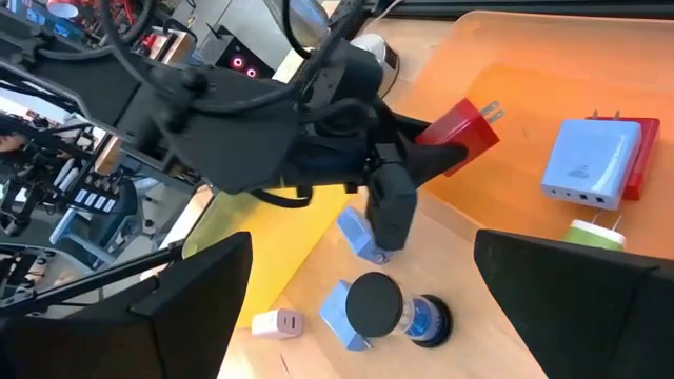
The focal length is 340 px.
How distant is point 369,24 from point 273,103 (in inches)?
17.37

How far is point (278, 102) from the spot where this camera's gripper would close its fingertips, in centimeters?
10.9

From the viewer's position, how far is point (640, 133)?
0.244m

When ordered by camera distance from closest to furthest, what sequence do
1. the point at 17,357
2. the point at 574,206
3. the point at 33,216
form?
the point at 17,357 → the point at 574,206 → the point at 33,216

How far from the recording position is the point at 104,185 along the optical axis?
5.969ft

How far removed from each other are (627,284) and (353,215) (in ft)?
1.020

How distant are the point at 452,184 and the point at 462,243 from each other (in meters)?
0.066

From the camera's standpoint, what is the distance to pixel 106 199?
1.831 m

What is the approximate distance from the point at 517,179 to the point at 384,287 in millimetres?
171

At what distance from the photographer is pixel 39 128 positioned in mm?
1959

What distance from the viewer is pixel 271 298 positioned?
0.452 meters

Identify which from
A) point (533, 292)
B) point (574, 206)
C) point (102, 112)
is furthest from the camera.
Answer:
point (574, 206)

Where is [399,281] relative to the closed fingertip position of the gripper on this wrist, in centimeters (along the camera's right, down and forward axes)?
(5.6, 7.8, 24.3)

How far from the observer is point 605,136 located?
0.234 metres

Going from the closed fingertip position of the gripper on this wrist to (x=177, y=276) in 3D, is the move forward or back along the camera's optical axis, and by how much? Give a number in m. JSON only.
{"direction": "back", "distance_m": 0.036}

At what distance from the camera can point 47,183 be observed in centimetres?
167.3

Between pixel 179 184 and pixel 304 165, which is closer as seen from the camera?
pixel 304 165

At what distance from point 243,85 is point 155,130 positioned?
94 millimetres

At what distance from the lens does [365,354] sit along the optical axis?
343mm

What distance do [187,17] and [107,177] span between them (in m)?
4.299

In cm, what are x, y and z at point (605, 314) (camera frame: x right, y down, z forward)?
(5.0, 2.3, 6.2)

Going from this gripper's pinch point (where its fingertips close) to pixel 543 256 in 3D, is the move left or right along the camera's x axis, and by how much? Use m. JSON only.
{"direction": "right", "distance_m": 0.037}

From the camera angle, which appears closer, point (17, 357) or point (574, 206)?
point (17, 357)

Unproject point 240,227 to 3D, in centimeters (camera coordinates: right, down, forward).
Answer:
(-15.9, 6.8, 57.5)

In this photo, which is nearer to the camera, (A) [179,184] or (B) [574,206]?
(B) [574,206]

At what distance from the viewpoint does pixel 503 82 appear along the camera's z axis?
1.209 ft

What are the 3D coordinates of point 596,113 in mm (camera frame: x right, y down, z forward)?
(228, -65, 295)
